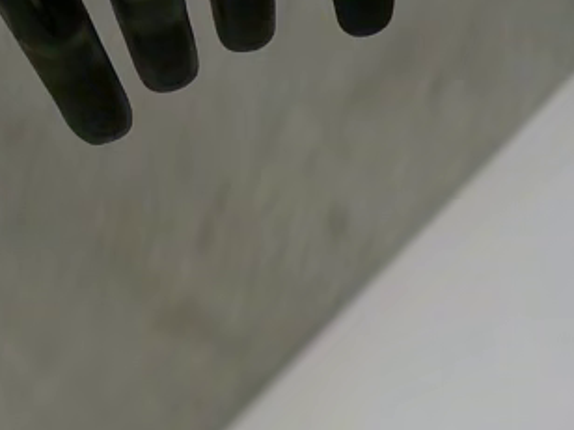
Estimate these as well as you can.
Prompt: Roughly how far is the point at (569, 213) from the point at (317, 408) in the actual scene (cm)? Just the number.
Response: 24.0

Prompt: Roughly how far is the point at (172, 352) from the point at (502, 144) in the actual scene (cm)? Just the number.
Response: 42.1

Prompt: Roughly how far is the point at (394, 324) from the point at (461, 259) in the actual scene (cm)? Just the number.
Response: 8.0

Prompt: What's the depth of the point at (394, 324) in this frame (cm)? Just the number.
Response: 57.8

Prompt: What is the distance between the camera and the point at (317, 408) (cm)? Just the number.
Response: 54.2

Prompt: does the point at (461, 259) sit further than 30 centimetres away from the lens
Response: Yes.

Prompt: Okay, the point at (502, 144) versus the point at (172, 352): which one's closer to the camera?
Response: point at (172, 352)

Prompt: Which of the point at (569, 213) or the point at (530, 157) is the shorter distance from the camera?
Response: point at (569, 213)

